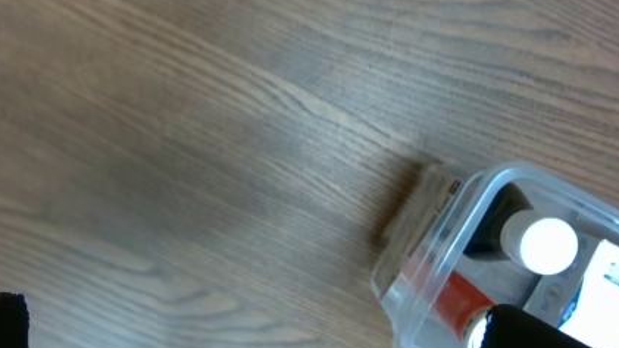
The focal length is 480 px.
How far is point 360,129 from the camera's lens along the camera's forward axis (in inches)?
13.73

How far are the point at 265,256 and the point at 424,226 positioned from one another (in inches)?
4.52

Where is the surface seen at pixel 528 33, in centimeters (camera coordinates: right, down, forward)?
(15.6, -10.2, 35.8)

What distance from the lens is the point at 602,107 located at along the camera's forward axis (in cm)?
37.6

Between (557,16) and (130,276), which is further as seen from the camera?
(557,16)

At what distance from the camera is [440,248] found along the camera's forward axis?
0.267 meters

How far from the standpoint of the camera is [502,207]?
0.282m

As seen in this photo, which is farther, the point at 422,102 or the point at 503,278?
the point at 503,278

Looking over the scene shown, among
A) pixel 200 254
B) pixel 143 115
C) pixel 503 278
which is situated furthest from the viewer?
pixel 503 278

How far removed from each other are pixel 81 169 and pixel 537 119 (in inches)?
13.07

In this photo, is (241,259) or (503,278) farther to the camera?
(503,278)

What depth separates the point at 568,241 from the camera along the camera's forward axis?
256 millimetres

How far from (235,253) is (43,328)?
0.498 feet

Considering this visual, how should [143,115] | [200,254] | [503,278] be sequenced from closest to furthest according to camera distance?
[143,115], [200,254], [503,278]

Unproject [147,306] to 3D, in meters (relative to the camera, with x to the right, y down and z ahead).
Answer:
(-0.119, 0.097, 0.343)

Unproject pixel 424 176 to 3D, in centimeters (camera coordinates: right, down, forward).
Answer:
(8.2, 0.2, 35.9)

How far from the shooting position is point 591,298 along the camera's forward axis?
1.146 ft

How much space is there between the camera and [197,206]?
33.8cm

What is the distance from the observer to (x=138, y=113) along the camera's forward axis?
1.054ft

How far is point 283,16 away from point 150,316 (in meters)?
0.236

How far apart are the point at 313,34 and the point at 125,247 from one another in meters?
0.203

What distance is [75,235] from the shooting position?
32.7 centimetres

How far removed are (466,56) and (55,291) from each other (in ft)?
1.123
